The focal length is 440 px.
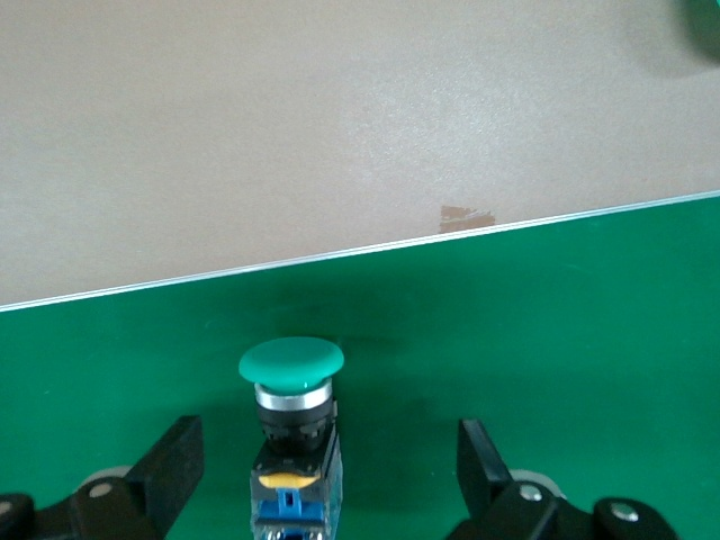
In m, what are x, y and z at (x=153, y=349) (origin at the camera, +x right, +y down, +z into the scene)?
(-0.088, 0.033, 0.182)

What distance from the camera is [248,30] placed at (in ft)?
0.769

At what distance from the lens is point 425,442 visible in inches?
7.14

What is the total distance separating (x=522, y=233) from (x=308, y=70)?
5.80 inches

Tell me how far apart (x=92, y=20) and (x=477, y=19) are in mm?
211

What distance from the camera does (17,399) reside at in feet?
0.617

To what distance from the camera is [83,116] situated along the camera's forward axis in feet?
0.811

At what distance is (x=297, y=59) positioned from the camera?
0.770 feet

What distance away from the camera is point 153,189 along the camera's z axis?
0.250 metres

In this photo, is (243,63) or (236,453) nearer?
(236,453)

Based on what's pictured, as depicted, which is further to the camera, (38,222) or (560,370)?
(38,222)

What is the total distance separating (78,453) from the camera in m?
0.190

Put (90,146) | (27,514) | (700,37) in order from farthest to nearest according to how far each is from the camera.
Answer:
(90,146)
(700,37)
(27,514)

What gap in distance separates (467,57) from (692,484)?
22.1 cm

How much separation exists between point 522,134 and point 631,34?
7.2cm

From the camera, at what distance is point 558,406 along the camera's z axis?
176 mm

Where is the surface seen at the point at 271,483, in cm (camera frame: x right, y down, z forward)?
(-3.2, 7.3, 15.0)

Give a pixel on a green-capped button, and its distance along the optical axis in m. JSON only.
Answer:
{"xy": [290, 388], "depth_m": 0.156}
